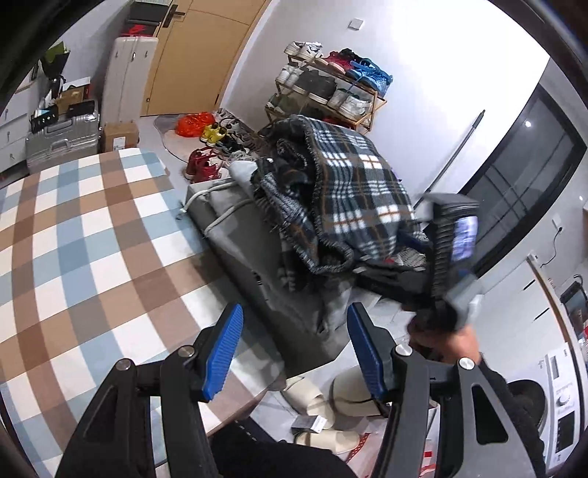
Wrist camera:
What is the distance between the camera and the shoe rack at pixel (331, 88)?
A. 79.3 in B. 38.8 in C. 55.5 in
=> B
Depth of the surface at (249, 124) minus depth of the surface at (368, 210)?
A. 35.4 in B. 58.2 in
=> B
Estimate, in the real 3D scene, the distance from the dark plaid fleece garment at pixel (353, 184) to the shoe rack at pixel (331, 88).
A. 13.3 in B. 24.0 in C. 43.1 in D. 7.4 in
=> C
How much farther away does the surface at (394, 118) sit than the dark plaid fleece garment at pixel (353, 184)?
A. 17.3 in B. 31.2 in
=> B
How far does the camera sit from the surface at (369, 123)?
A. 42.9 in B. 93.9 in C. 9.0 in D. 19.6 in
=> A
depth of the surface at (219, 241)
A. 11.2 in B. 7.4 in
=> A
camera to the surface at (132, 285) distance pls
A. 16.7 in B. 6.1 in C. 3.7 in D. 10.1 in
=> D
